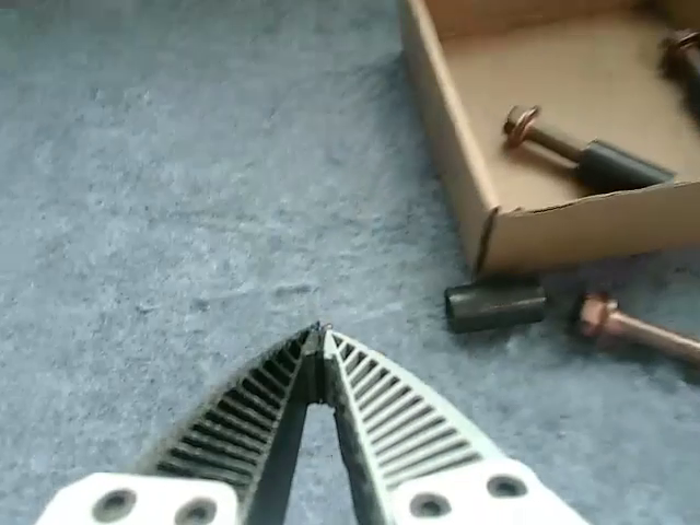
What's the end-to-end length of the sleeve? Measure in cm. 3.7 cm
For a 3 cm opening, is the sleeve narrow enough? Yes
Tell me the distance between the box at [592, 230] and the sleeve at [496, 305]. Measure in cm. 4.4 cm
